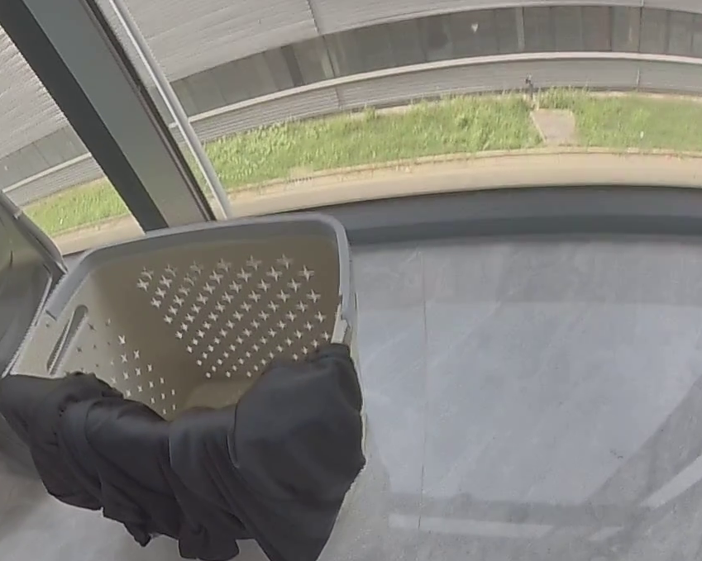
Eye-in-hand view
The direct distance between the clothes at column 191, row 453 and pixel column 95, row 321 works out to 31 centimetres.
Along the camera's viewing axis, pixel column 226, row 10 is 64 centimetres out.
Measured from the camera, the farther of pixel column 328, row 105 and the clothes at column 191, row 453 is pixel column 328, row 105.
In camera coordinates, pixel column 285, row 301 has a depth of 53 centimetres.
